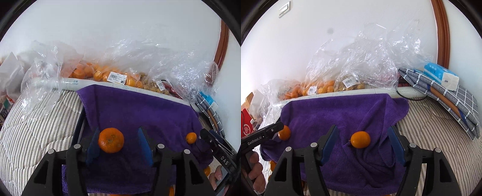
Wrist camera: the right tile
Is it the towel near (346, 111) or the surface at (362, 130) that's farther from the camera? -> The farther one is the towel near (346, 111).
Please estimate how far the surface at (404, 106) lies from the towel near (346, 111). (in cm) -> About 14.3 cm apart.
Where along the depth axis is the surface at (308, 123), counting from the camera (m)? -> Looks like 0.215 m.
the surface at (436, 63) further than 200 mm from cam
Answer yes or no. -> Yes
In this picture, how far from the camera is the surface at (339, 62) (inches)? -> That's 13.0 in.
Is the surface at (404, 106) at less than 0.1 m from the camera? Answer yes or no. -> No
